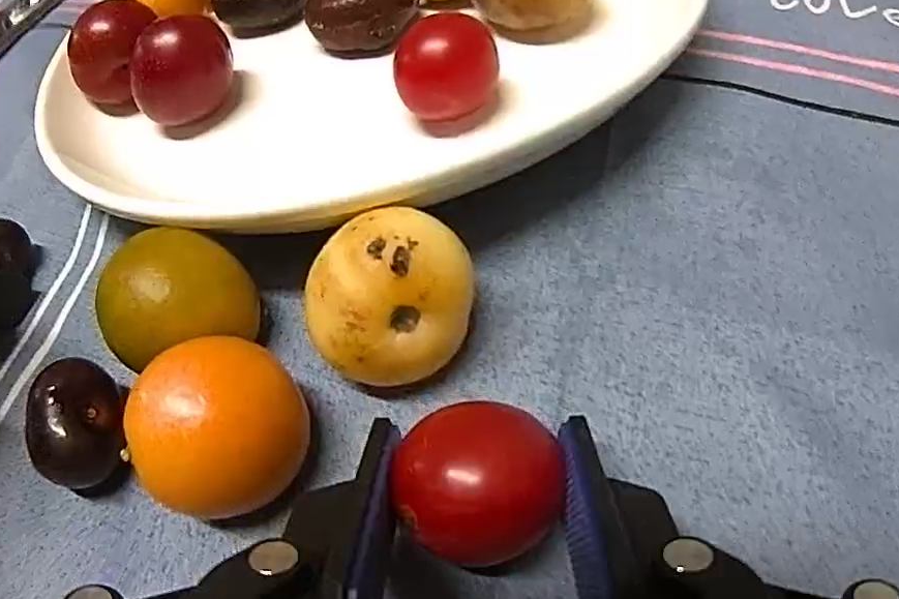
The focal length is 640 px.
<question>Please compare the green-yellow fruit at column 172, row 285 and the orange at column 212, row 415 and say which is nearer to the camera.</question>
<answer>The orange.</answer>
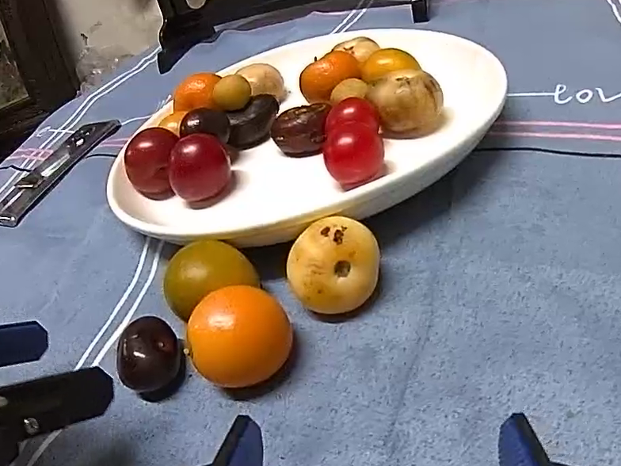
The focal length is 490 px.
<question>Please compare the white plate and the green fruit at column 202, row 268 and say which is nearer to the camera.</question>
<answer>The green fruit.</answer>
